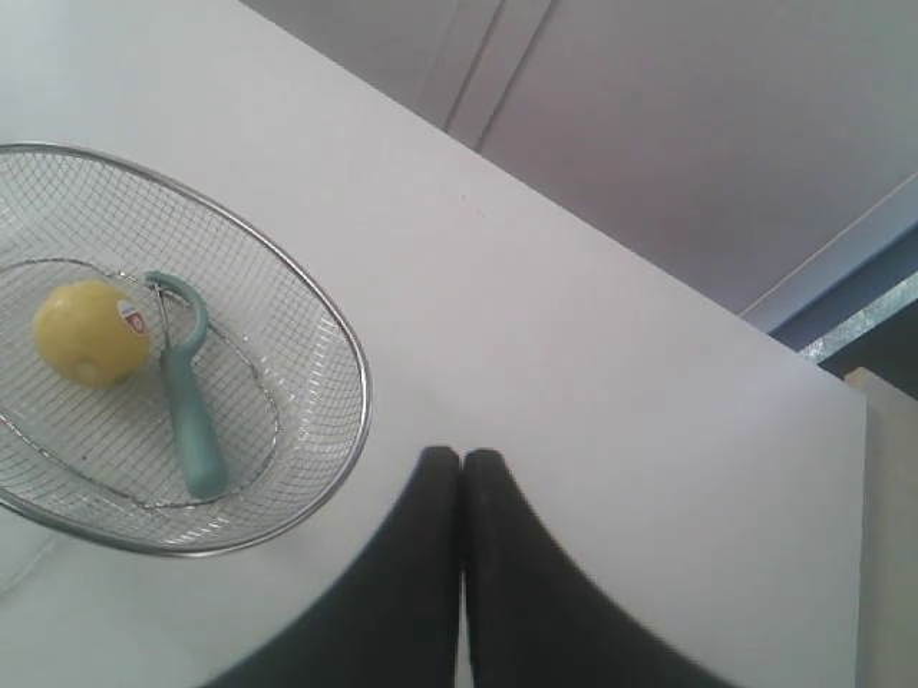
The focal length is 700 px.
Q1. How wide is the lemon at (91, 333) where the fingers would close on it?
A1. 63 mm.

Q2. Q: distance between the teal-handled peeler at (202, 462) and the small red-and-white sticker at (129, 311)?
A2. 100 mm.

